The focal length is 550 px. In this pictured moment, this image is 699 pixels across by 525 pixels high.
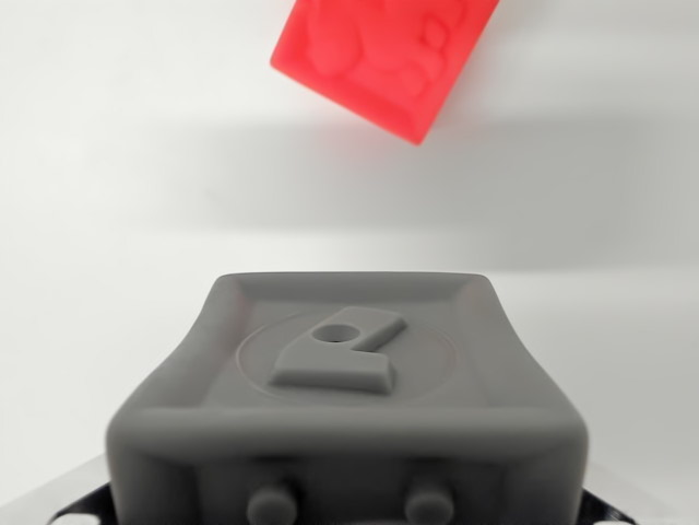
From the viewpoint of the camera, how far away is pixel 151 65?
222 mm

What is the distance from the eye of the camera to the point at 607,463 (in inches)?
10.86

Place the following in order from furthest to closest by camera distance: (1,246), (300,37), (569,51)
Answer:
(1,246), (569,51), (300,37)

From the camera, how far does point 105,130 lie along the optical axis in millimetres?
230

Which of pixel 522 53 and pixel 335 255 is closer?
pixel 522 53

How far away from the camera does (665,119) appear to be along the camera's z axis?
227mm

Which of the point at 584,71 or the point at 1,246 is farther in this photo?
the point at 1,246

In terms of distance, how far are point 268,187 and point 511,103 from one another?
0.11 meters

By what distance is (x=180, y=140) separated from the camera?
9.10 inches

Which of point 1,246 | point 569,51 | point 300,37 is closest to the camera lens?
point 300,37

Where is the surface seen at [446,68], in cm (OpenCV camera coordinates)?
(2.7, -6.1, 17.3)

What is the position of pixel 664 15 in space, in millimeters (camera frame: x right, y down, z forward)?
(118, -96, 215)

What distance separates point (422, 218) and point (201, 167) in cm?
9.6

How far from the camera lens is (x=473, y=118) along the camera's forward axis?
0.23 metres

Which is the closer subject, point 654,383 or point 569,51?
point 569,51

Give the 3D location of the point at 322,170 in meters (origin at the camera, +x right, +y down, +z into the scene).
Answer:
(-0.015, -0.040, 0.234)

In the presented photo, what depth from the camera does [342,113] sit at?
0.745ft

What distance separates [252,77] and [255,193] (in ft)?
0.15

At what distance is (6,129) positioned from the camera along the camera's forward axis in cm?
23.1

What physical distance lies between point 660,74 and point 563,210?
0.209ft

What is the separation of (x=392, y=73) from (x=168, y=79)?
102 mm

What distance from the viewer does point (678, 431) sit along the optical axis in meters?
0.27

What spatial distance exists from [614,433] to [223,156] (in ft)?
0.74
